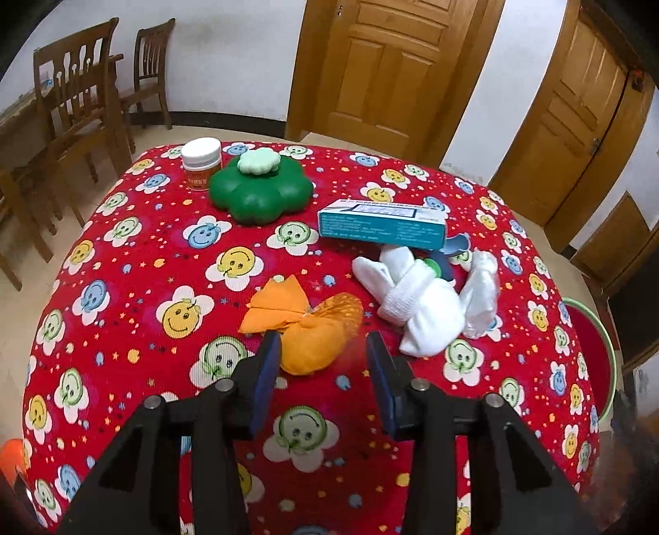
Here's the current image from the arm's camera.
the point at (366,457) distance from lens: 0.111 metres
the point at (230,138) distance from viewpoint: 1.395 metres
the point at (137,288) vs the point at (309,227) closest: the point at (137,288)
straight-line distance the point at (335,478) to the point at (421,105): 1.711 metres
